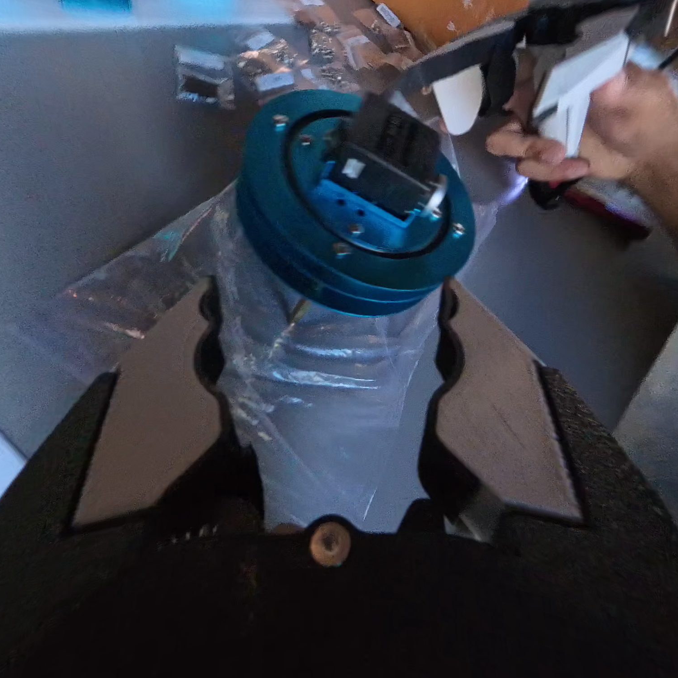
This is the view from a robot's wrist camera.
the point at 166,621 camera range (centimetres) = 4.7
front-most of the point at 432,440, the point at 604,71 = point at 432,440
lens-to-point at 671,612 distance (centimetres) = 5.2
